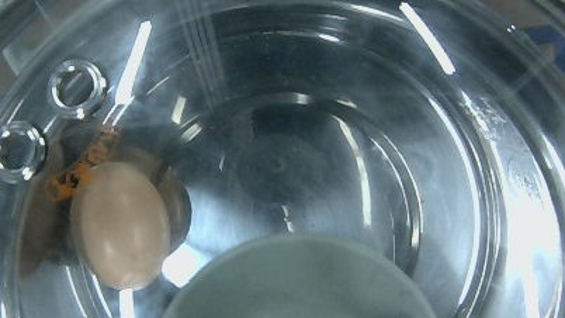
(1) Which side of the egg at (117, 211), left or right in the camera view, faces away from the lid at (298, 66)?
Solution: left
(2) Splitting the picture with one vertical line so the egg at (117, 211) and the lid at (298, 66) land on different sides, which side gets the lid at (298, 66): right or left?
Solution: right
